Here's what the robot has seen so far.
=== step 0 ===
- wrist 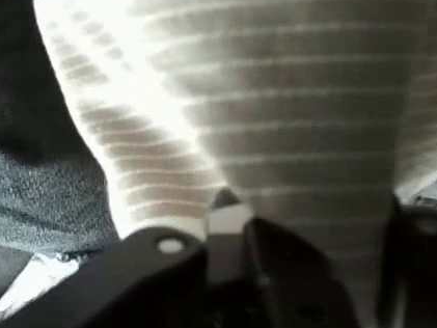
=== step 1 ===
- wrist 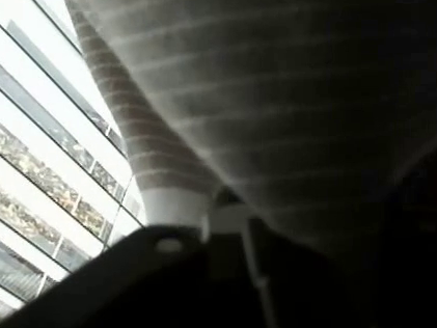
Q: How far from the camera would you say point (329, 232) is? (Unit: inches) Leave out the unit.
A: 4.6
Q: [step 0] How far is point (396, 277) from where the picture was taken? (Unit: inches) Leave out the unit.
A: 5.0
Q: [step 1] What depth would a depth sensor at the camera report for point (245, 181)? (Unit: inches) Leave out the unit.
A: 4.6
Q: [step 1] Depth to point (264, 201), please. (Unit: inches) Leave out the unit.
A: 4.6
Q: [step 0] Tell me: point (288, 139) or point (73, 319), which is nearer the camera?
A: point (73, 319)
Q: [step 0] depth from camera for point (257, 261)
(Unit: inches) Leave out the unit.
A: 4.6
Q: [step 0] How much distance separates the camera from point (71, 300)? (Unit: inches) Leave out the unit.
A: 4.2
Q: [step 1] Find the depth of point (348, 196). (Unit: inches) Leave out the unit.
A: 4.5
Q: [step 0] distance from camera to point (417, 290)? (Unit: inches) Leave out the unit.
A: 4.6
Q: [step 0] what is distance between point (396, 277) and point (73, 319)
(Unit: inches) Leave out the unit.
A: 2.1
